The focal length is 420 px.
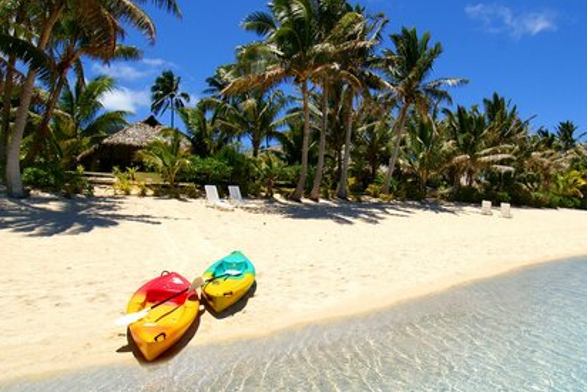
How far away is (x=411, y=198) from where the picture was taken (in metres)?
25.9

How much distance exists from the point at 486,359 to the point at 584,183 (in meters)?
38.9

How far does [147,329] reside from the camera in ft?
16.9

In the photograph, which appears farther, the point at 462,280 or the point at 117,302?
the point at 462,280

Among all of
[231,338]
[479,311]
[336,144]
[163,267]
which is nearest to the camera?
[231,338]

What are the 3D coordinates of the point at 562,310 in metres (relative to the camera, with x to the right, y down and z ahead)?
(4.87, 2.07, 7.05)

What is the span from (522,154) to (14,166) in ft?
112

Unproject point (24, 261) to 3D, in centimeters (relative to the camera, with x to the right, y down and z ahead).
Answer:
(-468, 116, 797)

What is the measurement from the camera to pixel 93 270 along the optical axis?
787 centimetres

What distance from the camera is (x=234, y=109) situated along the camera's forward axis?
27.3m

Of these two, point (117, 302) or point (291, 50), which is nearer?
point (117, 302)

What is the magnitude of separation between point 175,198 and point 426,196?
17852mm

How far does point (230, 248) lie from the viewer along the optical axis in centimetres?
1052

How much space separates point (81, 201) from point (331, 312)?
1105cm

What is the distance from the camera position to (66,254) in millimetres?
8619

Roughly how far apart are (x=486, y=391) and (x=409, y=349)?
48.9 inches

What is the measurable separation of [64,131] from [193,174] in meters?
5.71

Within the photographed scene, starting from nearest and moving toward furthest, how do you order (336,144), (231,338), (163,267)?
(231,338) < (163,267) < (336,144)

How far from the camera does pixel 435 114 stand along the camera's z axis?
25625mm

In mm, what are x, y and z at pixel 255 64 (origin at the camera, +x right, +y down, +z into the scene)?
(-1576, -5731, 18616)

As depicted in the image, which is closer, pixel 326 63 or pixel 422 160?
pixel 326 63

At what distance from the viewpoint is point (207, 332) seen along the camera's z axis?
19.3 ft

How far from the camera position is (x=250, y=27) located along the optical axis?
22221 mm
